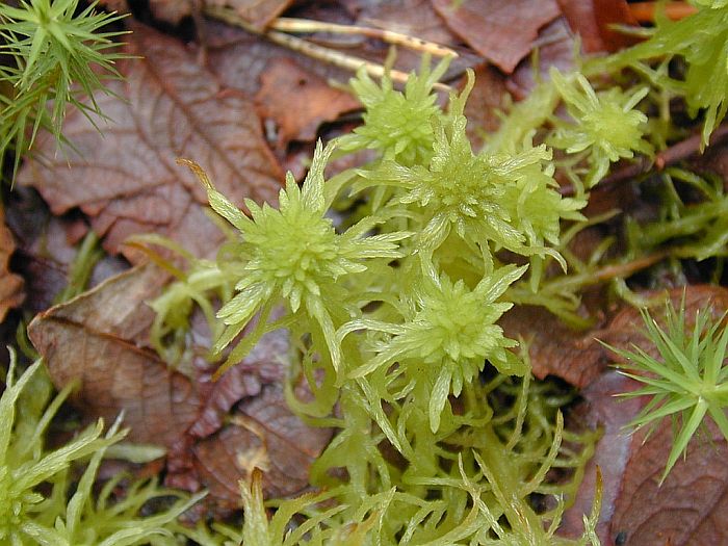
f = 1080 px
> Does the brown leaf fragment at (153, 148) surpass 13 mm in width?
yes
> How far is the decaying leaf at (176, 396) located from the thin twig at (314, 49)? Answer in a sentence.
The 3D distance between the decaying leaf at (176, 396) and the thin twig at (314, 49) comes to 41 mm.
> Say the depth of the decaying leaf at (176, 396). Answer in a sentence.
From where the picture was taken, the decaying leaf at (176, 396) is about 110 mm away.
